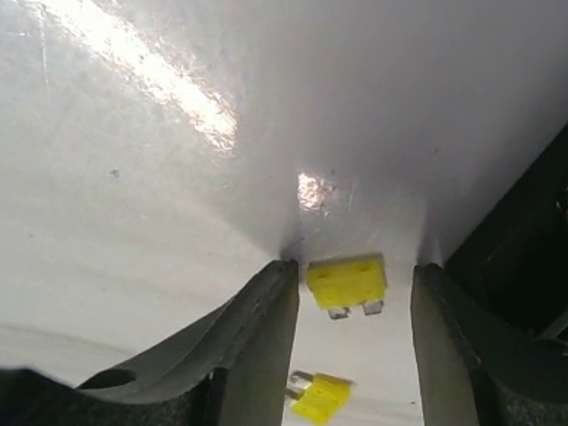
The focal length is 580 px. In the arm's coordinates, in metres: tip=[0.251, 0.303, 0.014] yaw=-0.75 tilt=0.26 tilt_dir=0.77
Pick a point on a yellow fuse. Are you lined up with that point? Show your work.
Yellow fuse: pixel (341, 286)
Spot straight below the gripper: (342, 272)
Gap right in the picture ≈ 0.000 m
Gap up in the picture ≈ -0.003 m
Picture right, in the arm's axes = (cos(yaw), sin(yaw)) = (cos(-0.75), sin(-0.75)) = (0.732, -0.682)
Picture up, in the arm's axes = (-sin(yaw), cos(yaw)) = (0.682, 0.732)
Move = gap right * picture right + gap up * picture up = 0.000 * (0.732, -0.682) + (-0.003) * (0.682, 0.732) = (-0.002, -0.002) m
New position = tip + move = (0.251, 0.303) + (-0.002, -0.002) = (0.249, 0.301) m
Distance to move = sqrt((-0.002)^2 + (-0.002)^2) = 0.003 m
Lined up (within 0.02 m)? 0.003 < 0.02, so yes
